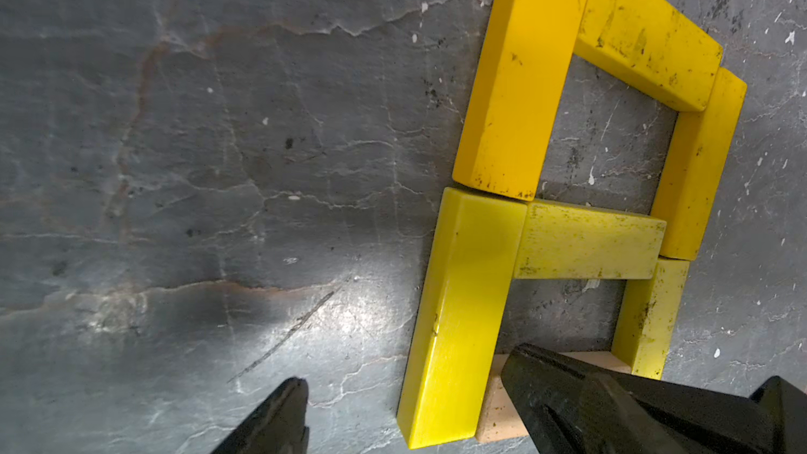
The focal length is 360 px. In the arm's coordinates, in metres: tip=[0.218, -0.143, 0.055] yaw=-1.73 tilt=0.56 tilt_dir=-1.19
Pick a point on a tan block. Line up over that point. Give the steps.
Tan block: at (500, 416)
Going straight down, the gripper lands at: (388, 321)
Offset right in the picture ≈ 0.041 m
Offset up in the picture ≈ -0.044 m
Picture right, in the arm's axes = (cos(yaw), sin(yaw)) = (cos(-1.73), sin(-1.73)) = (-0.159, -0.987)
Picture up, in the arm's axes = (-sin(yaw), cos(yaw)) = (0.987, -0.159)
Move = offset right * picture right + offset up * picture up = 0.041 * (-0.159, -0.987) + (-0.044) * (0.987, -0.159) = (-0.050, -0.033) m
Target = tip + move = (0.218, -0.143) + (-0.050, -0.033) = (0.168, -0.176) m
Distance to move = sqrt((-0.050)^2 + (-0.033)^2) = 0.060 m
Already lined up (within 0.02 m)? 0.060 >= 0.02, so no
